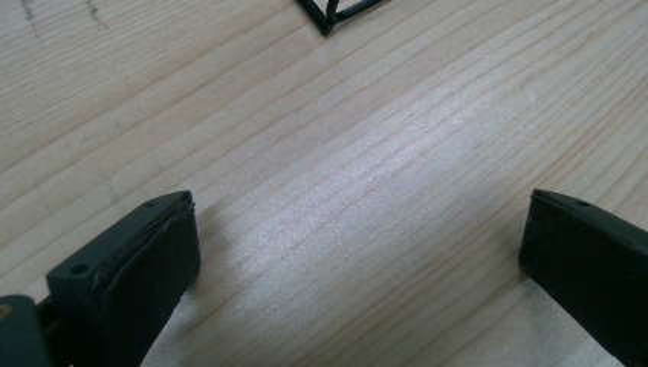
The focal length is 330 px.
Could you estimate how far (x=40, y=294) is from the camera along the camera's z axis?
0.10m

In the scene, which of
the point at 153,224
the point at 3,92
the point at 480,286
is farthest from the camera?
the point at 3,92

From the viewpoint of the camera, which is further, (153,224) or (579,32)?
(579,32)

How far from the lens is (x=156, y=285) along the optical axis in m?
0.07

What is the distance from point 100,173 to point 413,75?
0.11 m

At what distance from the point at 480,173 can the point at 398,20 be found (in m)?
0.06

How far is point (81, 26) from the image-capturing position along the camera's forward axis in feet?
0.41

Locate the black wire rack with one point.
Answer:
[329,16]

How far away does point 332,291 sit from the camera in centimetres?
9.5

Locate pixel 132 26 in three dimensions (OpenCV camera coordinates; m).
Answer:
(-0.072, -0.059, 0.123)

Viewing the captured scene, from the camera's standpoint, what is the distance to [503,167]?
0.345ft

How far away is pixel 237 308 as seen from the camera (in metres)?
0.09

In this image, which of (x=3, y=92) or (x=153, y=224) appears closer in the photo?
(x=153, y=224)

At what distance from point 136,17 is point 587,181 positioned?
0.548 ft

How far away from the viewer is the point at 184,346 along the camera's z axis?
0.301 feet

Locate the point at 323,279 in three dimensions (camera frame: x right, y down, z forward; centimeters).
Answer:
(0.0, 2.8, 9.6)

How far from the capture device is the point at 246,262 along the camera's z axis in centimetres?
9.8

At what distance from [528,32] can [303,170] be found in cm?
9.6
